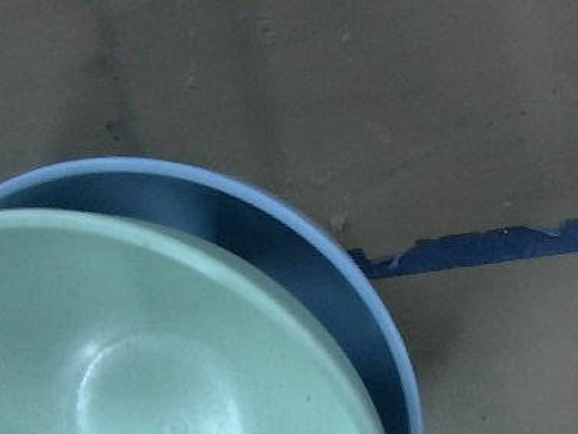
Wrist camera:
Camera distance of point (166, 37)?
A. 20.7 centimetres B. 39.1 centimetres C. 10.9 centimetres
=> A
How far apart, point to point, are point (98, 390) and point (512, 167)?
A. 13.3 centimetres B. 25.5 centimetres
=> A
Find the distance between point (512, 167) and the camera.
A. 9.3 centimetres B. 19.8 centimetres
=> B
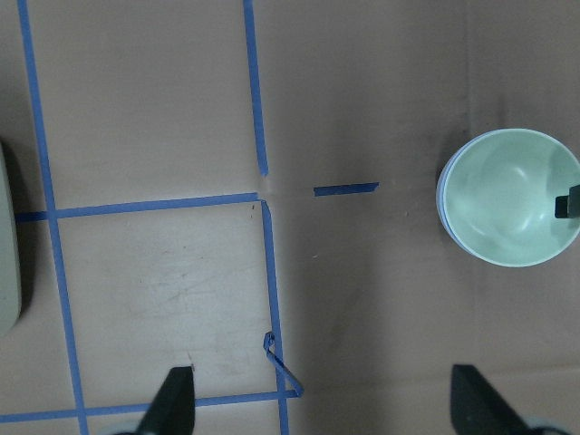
Camera distance of point (538, 326)?
A. 49.6 centimetres B. 21.4 centimetres C. 32.6 centimetres
=> A
How far apart, point to point, are point (538, 326) and point (256, 23)?
A. 111.5 centimetres B. 47.5 centimetres C. 72.7 centimetres D. 170.8 centimetres
=> B
Find the distance between point (267, 163) and the camera.
A. 46.5 centimetres B. 13.2 centimetres C. 87.4 centimetres D. 24.8 centimetres
=> A
